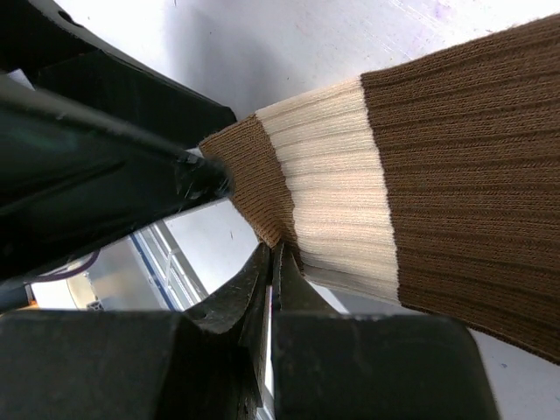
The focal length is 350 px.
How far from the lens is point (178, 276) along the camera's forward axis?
0.938 feet

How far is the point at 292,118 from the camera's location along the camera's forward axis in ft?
0.414

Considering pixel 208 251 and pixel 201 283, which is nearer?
pixel 208 251

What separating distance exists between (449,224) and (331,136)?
4.7 cm

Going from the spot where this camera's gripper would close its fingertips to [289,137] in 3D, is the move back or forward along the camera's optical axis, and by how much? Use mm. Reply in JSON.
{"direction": "back", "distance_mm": 19}

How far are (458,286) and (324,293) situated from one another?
0.203ft

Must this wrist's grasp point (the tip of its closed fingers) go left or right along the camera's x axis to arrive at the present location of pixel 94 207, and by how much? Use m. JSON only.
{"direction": "left", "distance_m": 0.059}

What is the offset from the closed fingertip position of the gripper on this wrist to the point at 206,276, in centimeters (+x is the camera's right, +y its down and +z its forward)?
(-5.2, 3.0, 9.6)

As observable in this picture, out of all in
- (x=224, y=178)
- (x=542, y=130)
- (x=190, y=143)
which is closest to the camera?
(x=542, y=130)

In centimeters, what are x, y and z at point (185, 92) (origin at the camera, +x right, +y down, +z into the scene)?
(-4.3, -5.0, 14.7)

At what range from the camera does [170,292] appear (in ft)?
1.020

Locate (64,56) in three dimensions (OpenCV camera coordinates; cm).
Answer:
(-8.8, -6.0, 13.4)

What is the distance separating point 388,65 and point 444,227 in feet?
0.161

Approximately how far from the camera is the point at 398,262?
0.112 metres

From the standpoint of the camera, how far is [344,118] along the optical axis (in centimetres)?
11.2

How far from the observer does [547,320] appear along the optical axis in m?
0.084

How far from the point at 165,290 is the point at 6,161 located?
9.45 inches

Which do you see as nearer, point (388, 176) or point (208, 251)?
point (388, 176)

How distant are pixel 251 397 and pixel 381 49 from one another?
0.315ft

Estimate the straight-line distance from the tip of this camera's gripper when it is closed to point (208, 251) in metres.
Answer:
0.094

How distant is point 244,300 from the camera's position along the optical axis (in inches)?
3.32

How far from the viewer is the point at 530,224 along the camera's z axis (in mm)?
81

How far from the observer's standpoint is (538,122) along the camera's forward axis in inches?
2.95

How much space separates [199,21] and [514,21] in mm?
136

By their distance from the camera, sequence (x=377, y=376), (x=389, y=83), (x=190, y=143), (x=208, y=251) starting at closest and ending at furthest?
1. (x=377, y=376)
2. (x=389, y=83)
3. (x=190, y=143)
4. (x=208, y=251)

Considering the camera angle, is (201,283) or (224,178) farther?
(201,283)

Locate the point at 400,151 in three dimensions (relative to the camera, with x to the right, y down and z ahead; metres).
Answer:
(0.033, -0.017, 0.101)
